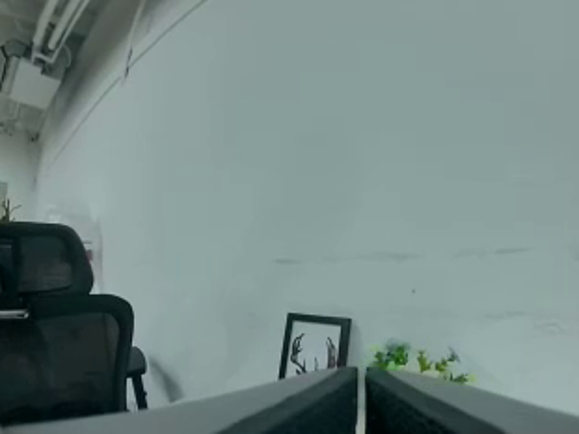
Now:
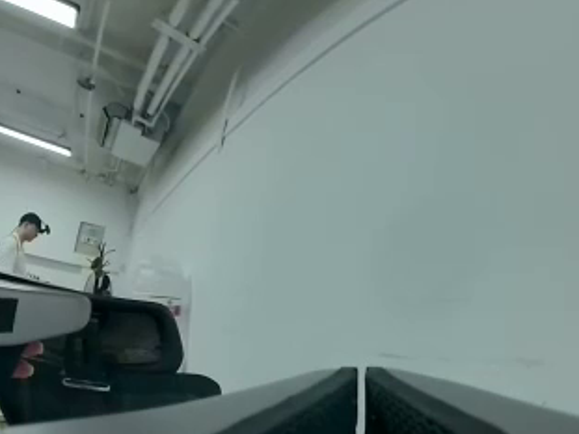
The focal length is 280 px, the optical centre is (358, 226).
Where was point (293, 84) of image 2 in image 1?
[201, 11]
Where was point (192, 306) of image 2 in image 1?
[103, 250]
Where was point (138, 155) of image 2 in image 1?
[38, 97]
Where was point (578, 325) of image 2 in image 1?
[437, 223]
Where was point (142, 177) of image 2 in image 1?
[43, 122]
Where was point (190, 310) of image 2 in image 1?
[102, 253]
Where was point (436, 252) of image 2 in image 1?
[321, 165]
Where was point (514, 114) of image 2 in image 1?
[399, 43]
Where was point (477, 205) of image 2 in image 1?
[358, 123]
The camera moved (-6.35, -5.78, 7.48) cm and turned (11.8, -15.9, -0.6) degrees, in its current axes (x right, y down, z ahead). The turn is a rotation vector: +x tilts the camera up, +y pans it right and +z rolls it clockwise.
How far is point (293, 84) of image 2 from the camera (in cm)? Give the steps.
In image 1: (201, 11)
Lens distortion: too large to triangulate
Estimated depth ≈ 121.8 cm
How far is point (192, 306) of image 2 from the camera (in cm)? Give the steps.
In image 1: (103, 250)
Lens distortion: too large to triangulate
Estimated depth ≈ 139.3 cm
